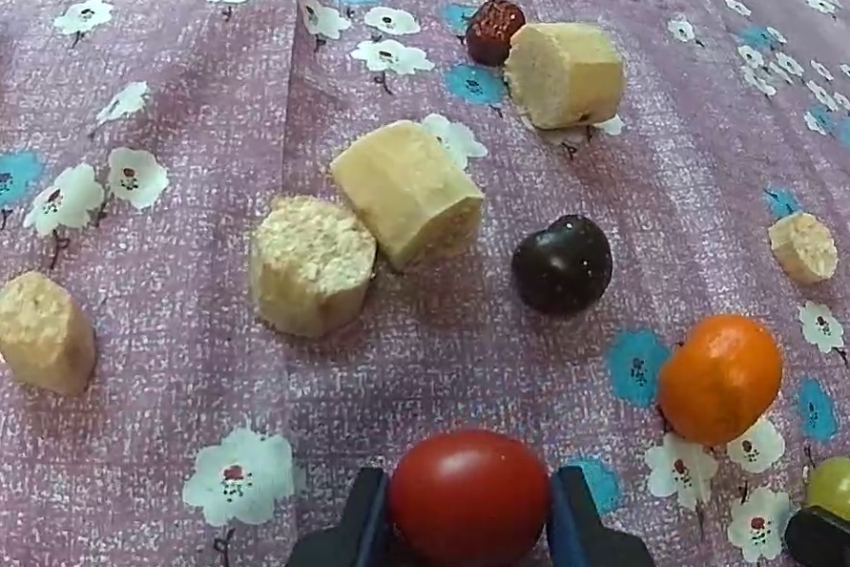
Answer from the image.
1. Which image direction, right or left, takes a centred tool away from the dark cherry near [562, 264]?
Left.
2. Is it wrong to say the dark cherry near [562, 264] isn't to the left of the pale cut chunk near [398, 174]?
No.
